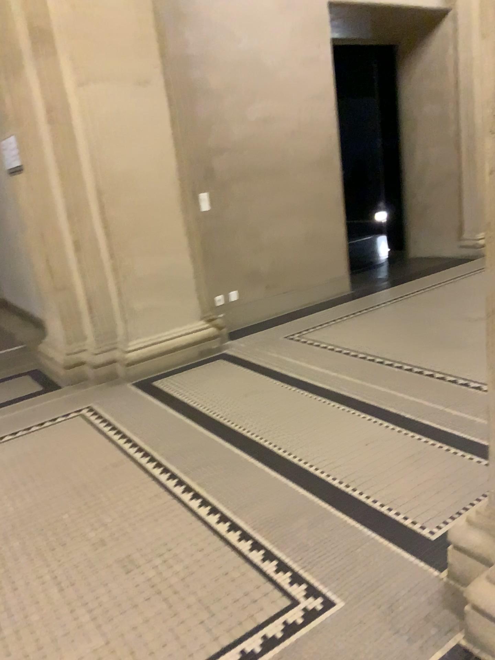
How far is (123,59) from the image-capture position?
3729 mm

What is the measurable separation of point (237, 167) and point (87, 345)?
2.01 metres

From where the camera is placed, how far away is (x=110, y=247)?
155 inches

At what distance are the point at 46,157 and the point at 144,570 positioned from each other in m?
2.92

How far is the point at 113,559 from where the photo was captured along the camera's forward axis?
211 cm

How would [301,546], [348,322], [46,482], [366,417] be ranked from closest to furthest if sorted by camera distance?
1. [301,546]
2. [46,482]
3. [366,417]
4. [348,322]

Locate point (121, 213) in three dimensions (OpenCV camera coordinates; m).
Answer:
(-0.89, -0.77, 3.91)

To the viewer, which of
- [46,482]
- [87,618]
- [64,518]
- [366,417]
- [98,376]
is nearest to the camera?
[87,618]

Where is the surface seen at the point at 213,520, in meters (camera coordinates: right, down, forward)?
(-0.13, 0.82, 2.26)

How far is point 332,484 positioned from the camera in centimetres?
239

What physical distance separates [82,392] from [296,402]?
162 cm

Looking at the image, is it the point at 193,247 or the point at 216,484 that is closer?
the point at 216,484

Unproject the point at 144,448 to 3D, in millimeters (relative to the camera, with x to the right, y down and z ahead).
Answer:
(-551, 680, 2967)

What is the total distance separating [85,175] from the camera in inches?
149

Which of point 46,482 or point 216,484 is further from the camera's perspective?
point 46,482

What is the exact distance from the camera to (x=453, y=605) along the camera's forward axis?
169 cm

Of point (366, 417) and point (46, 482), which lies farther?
point (366, 417)

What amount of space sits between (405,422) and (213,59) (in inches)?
133

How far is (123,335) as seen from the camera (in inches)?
162

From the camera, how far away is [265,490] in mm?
2434

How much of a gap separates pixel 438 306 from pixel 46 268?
3225mm

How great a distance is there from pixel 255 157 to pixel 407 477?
340 cm

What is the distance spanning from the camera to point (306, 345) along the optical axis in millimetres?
4227
